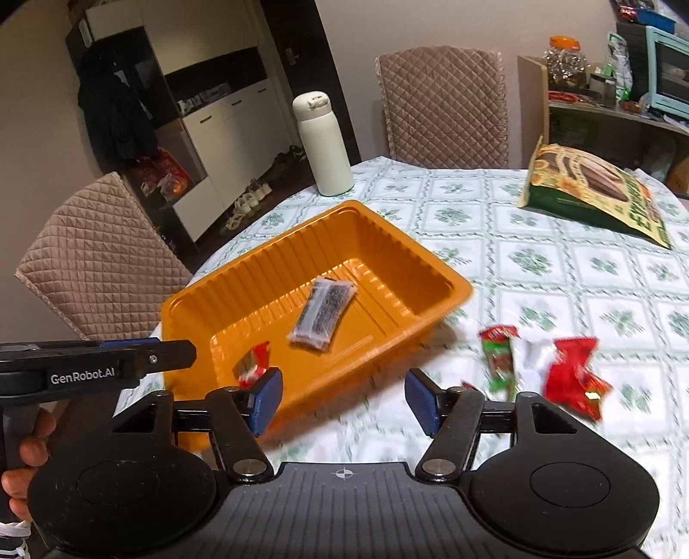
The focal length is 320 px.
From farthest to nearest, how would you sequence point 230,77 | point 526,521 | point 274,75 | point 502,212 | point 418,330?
1. point 274,75
2. point 230,77
3. point 502,212
4. point 418,330
5. point 526,521

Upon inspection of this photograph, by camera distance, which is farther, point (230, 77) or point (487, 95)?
point (230, 77)

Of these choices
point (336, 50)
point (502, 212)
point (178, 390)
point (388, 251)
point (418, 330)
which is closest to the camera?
point (418, 330)

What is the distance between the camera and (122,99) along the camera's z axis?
1389mm

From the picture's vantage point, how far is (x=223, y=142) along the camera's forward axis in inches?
83.87

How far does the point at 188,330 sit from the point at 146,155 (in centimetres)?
203.6

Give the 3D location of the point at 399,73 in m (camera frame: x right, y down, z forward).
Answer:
(0.186, -0.749, 0.875)

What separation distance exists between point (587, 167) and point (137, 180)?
97.69 inches

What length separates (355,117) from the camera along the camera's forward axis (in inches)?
49.66

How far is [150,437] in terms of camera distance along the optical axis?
0.059 meters

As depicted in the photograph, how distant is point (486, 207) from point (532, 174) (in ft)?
0.283

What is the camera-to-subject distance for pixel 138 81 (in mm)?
1506

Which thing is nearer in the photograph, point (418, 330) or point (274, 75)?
point (418, 330)

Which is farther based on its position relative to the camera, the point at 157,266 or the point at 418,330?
the point at 157,266

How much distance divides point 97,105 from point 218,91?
106.8 centimetres

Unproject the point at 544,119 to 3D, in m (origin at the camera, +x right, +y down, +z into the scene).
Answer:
(0.566, -0.503, 0.676)

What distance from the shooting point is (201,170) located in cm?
198.5

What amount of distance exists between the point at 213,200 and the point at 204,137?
48.1 cm

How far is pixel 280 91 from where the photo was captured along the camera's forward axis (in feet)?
8.544

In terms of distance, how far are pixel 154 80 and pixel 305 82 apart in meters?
1.520

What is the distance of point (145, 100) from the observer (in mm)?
1614

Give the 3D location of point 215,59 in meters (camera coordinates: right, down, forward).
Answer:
(-1.023, -1.891, 1.893)

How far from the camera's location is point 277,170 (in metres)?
2.634
